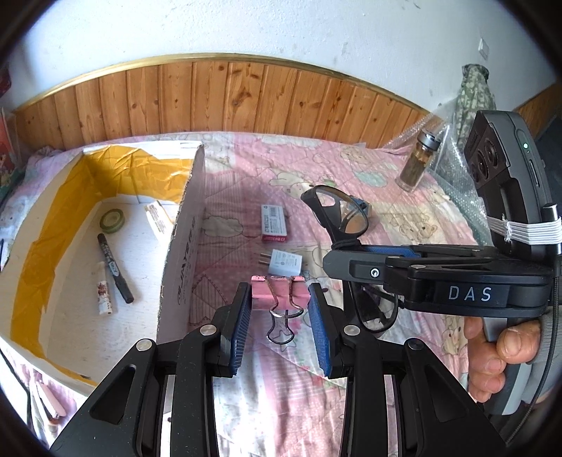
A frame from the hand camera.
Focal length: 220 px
Input: Work out how far the pink binder clip at (279, 294) is from the camera's viewpoint.
Output: It's about 0.112 meters away.
Input: Please tell me the depth of point (293, 265) as seen from the camera.
Output: Approximately 0.282 meters.
Input: What depth does the camera see point (425, 226) at?
Output: Approximately 0.434 meters.
Input: the depth at point (131, 87)?
Output: Looks like 0.360 meters.
